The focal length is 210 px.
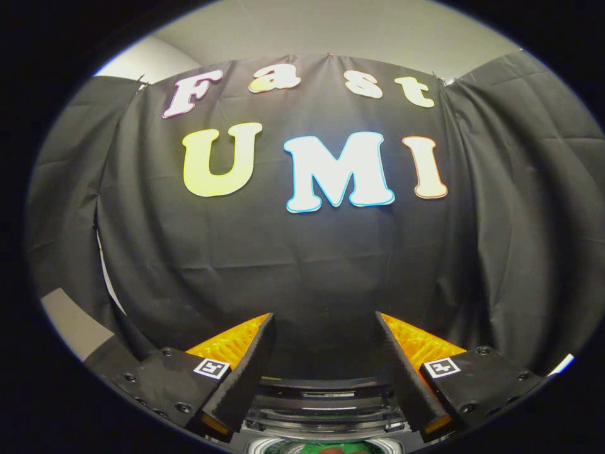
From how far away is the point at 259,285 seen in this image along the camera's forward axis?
66.0cm

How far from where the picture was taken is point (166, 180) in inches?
25.59

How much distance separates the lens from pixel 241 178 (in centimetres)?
67.3

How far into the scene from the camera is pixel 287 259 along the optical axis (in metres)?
0.66

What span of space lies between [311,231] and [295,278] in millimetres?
183

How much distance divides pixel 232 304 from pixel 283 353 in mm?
292

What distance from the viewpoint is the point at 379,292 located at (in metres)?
0.66

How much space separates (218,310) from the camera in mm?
668

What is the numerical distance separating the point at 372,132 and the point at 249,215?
21.74 inches

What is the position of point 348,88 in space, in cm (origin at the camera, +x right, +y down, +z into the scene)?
(16.8, -68.4, 67.5)

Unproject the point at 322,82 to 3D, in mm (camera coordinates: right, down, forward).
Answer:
(61, -725, 681)

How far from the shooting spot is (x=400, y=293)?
2.178 feet

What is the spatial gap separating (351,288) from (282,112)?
789 millimetres

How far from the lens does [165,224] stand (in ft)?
2.13

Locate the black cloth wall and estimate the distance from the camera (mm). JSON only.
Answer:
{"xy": [323, 252], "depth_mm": 656}
